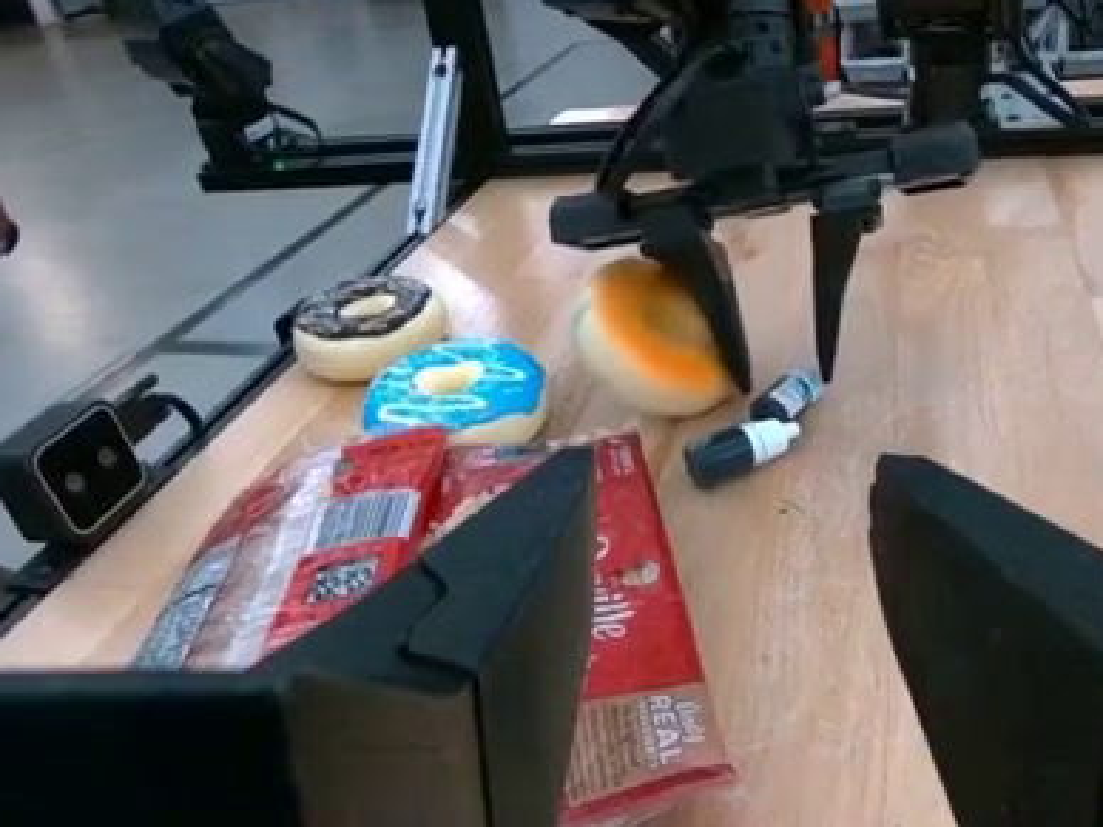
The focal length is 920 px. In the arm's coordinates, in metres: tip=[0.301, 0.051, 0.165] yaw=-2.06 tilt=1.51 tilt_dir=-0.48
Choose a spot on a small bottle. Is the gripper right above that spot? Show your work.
Small bottle: at (734, 450)
Going straight down, the gripper lands: below the picture
Gap right in the picture: about 0.008 m
Gap up in the picture: about 0.221 m
Picture right, in the arm's axes = (cos(yaw), sin(yaw)) = (cos(-2.06), sin(-2.06)) = (-0.470, -0.883)
Picture up, in the arm's axes = (-sin(yaw), cos(yaw)) = (0.883, -0.470)
Move = gap right * picture right + gap up * picture up = 0.008 * (-0.470, -0.883) + 0.221 * (0.883, -0.470) = (0.191, -0.111) m
New position = tip + move = (0.301, 0.051) + (0.191, -0.111) = (0.492, -0.060) m
Distance to move = sqrt(0.191^2 + (-0.111)^2) = 0.221 m
Lined up (within 0.02 m)? 0.221 >= 0.02, so no
